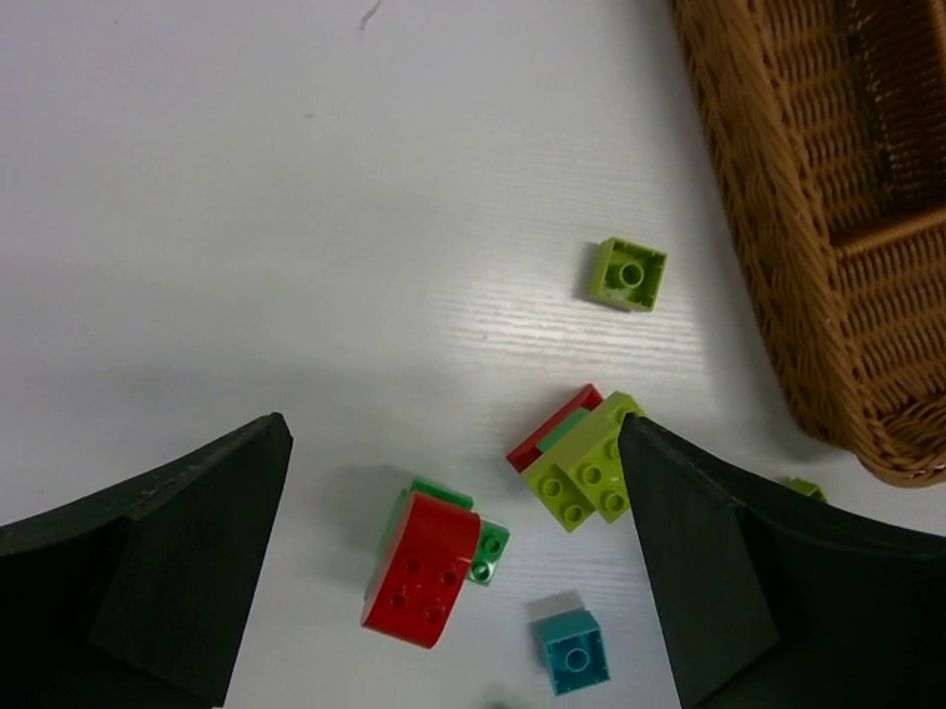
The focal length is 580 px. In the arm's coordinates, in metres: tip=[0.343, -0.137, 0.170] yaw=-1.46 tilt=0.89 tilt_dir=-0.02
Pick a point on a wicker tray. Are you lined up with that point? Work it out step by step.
Wicker tray: at (822, 92)
Where the gripper would land if it went straight down: (417, 391)
Error right in the image: about 0.229 m
Error up in the image: about 0.165 m
Image right, in the arm's axes = (cos(yaw), sin(yaw)) = (cos(-1.46), sin(-1.46)) = (0.111, -0.994)
Image up, in the arm's axes = (-sin(yaw), cos(yaw)) = (0.994, 0.111)
Move = error right * image right + error up * image up = 0.229 * (0.111, -0.994) + 0.165 * (0.994, 0.111) = (0.189, -0.209) m
Goal = tip + move = (0.343, -0.137) + (0.189, -0.209) = (0.532, -0.346) m
Length of the move = sqrt(0.189^2 + (-0.209)^2) = 0.282 m
Lined up (within 0.02 m)? 0.282 >= 0.02, so no
